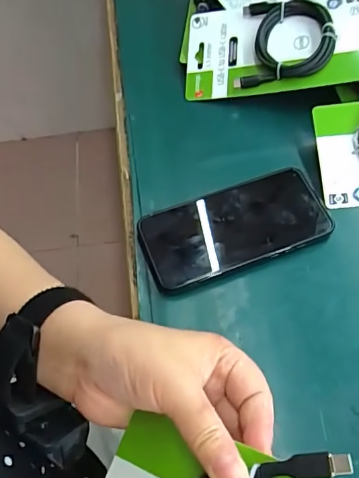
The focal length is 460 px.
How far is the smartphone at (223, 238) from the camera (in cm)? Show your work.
Opposite edges: (145, 260), (318, 198)
Physical span across the line of sight ≈ 15.8 cm
Span in pixels = √((318 - 145)² + (260 - 198)²) = 184 px
Distance = focal length · physical span / span in pixels = 460 · 15.8 / 184 = 39.5 cm
